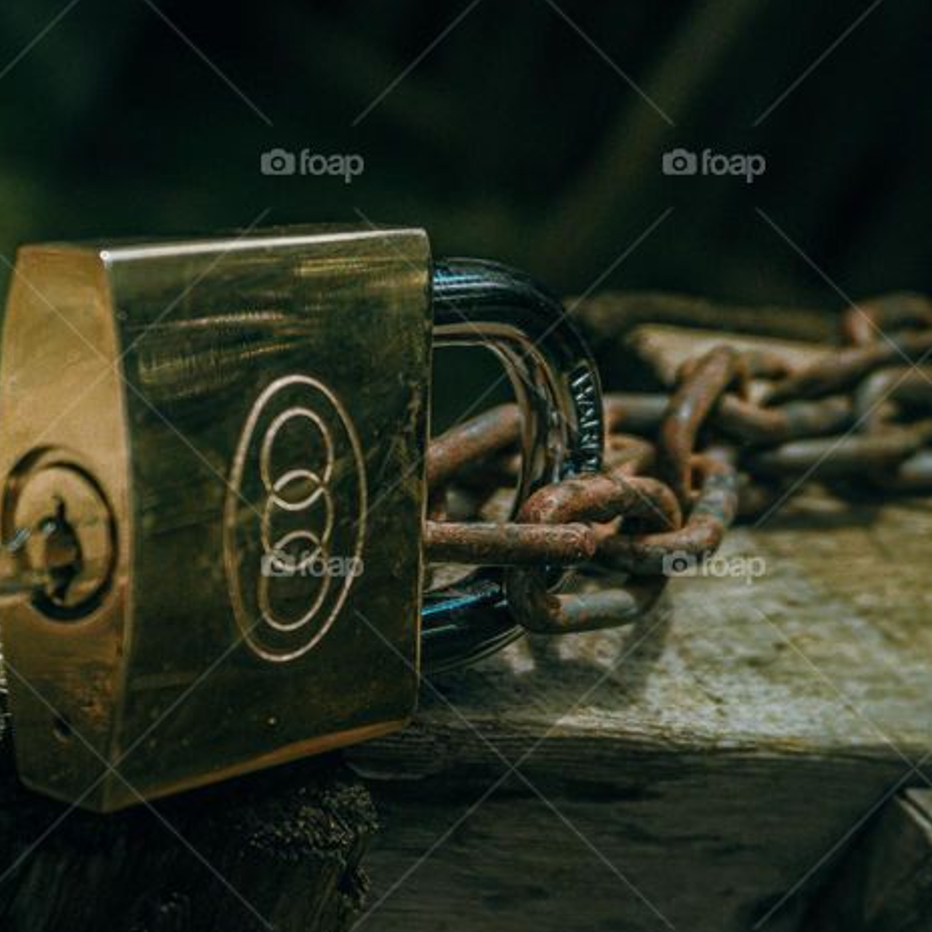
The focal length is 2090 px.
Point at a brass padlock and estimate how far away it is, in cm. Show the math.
Pixel: (244, 495)
Edges: (39, 784), (424, 236)
Size in the image = √((424 - 39)² + (784 - 236)²) = 670 px
True size ≈ 6.2 cm
Distance = focal length × true size / size in the image = 2090 × 6.2 / 670 = 19.3 cm
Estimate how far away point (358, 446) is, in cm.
20.2
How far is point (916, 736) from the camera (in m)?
0.254
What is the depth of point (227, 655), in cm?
19.4
